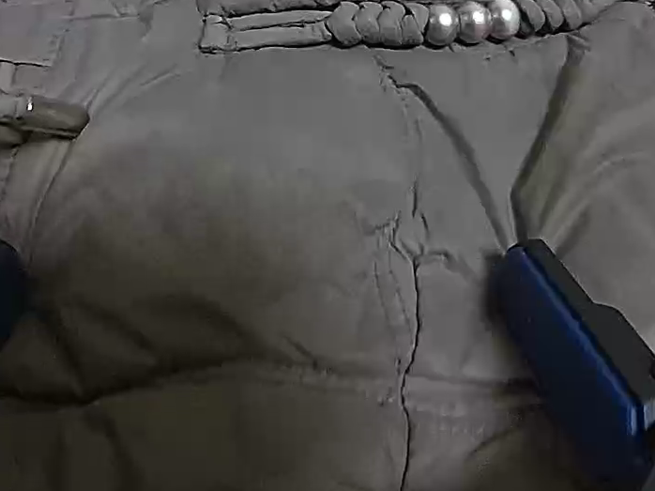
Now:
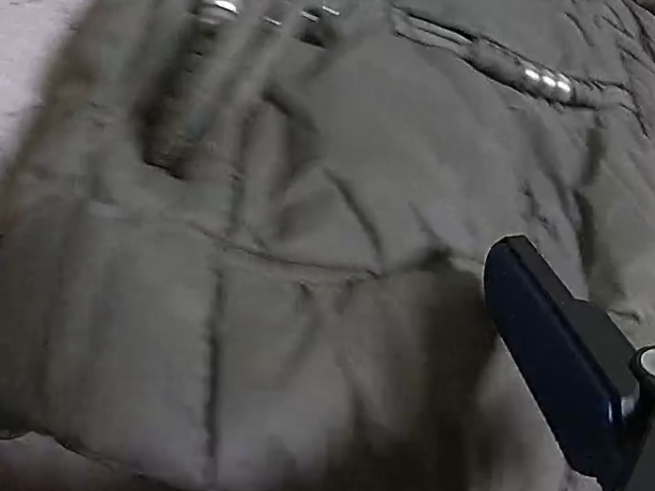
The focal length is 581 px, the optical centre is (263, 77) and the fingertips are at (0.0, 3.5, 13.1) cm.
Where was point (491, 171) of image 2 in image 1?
[345, 200]
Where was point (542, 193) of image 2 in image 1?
[449, 200]
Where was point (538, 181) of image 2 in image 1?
[441, 183]
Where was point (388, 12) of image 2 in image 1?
[200, 25]
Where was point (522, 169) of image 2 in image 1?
[408, 176]
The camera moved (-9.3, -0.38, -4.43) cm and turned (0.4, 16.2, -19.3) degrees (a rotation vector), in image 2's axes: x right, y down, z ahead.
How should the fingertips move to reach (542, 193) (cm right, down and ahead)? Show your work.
In image 1: (449, 200)
Lens distortion: too large to triangulate
Depth ≈ 16.3 cm
Right of the camera ≈ 8.7 cm
Down from the camera ≈ 3.6 cm
From the fingertips = (right, down, depth) - fingertips = (8.7, 3.6, 16.3) - (0.0, 3.5, 13.1) = (8.7, 0.1, 3.2) cm
Between the fingers? no
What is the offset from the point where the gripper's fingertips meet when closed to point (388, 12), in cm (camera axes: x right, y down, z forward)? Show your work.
In image 1: (200, 25)
Lens distortion: small
Without the rotation = (200, 25) rotated by (-0.4, -16.2, 19.3) degrees = (50, -22)
Shift in x = 50 - 388 = -338 px
Pixels from centre = 50 - 263 = -213 px
Depth = (focal length * move right - pixels from centre * move ahead) / shift = (581 * (-9.3) - (-213) * (-4.43)) / (-338) = (-5403.3 - 943.59) / (-338) = -6346.89 / (-338) = 18.8 cm
Right of the camera = (x - centre x) * depth / focal length = (388 - 263) * 18.8 / 581 = 4.0 cm
Down from the camera = (y - centre y) * depth / focal length = (12 - 77) * 18.8 / 581 = -2.1 cm
From the fingertips = (right, down, depth) - fingertips = (4.0, -2.1, 18.8) - (0.0, 3.5, 13.1) = (4.0, -5.6, 5.7) cm
Between the fingers? no
